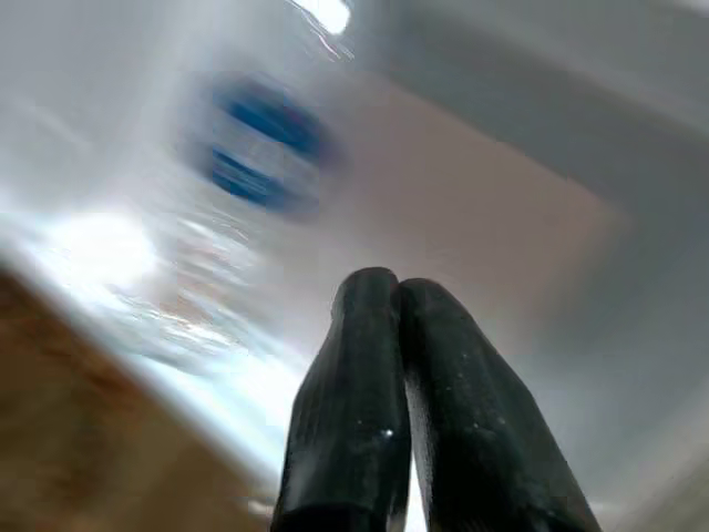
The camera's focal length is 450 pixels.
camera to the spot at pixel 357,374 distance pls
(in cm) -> 6.1 cm.
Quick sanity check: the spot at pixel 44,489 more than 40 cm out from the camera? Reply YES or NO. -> YES.
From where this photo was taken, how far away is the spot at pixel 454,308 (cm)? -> 7.9 cm.
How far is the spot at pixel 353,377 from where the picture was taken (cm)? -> 6.1 cm.
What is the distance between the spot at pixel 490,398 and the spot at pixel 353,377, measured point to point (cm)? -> 1.9 cm.
